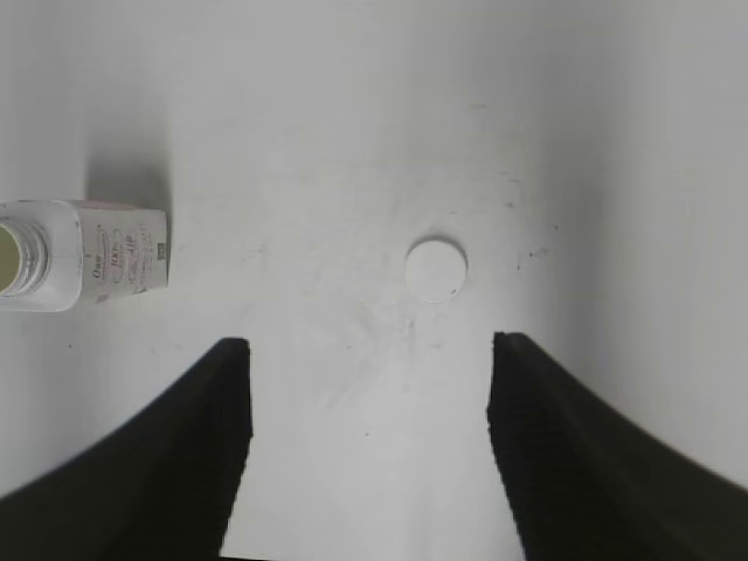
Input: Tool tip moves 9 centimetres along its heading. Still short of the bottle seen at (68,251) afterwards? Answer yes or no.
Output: Yes.
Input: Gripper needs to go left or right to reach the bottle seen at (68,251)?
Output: Left.
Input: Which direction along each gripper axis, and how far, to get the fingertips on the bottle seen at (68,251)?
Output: 14.8 centimetres to the left, 4.3 centimetres down, 16.9 centimetres forward.
